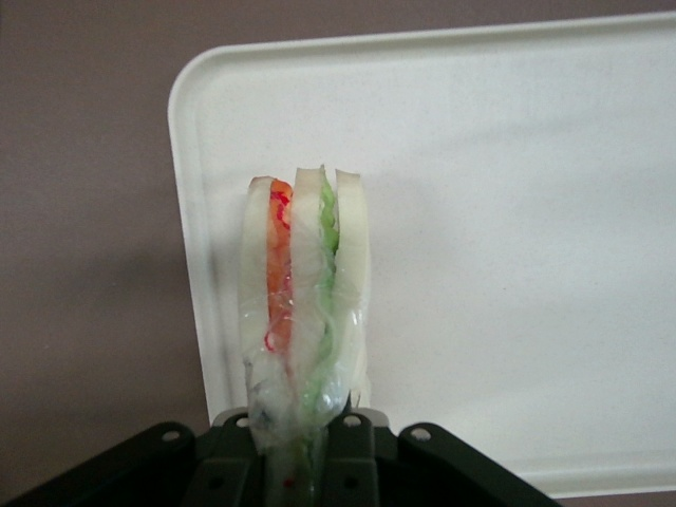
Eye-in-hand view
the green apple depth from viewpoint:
Not in this picture.
the cream tray at pixel <508, 210> or the spot at pixel <352, 407> farther away:
The cream tray at pixel <508, 210>.
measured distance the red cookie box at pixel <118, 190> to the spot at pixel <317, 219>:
Not in this picture.
